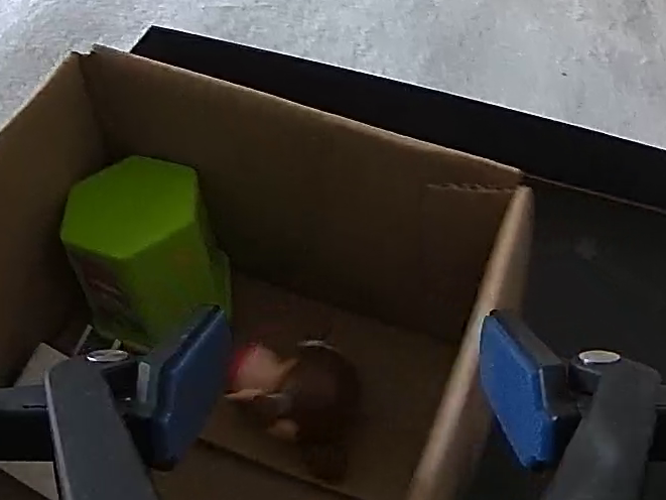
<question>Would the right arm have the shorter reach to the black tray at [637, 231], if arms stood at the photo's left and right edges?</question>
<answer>yes</answer>
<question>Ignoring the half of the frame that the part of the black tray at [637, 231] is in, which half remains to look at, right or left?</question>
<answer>left</answer>
